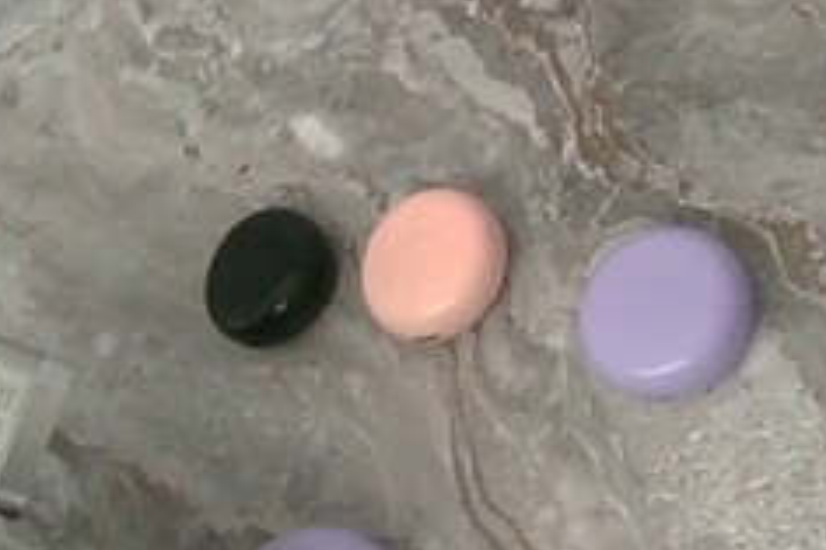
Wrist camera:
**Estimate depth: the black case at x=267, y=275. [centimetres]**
Looks like 45.6 cm.

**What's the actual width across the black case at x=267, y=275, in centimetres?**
About 4.9 cm across.

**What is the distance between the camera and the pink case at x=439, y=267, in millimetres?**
The camera is 417 mm from the pink case at x=439, y=267.

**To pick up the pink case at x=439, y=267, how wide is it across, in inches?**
Best guess: 1.9 in.

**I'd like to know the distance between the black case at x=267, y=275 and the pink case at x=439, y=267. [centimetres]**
It comes to 7.1 cm.

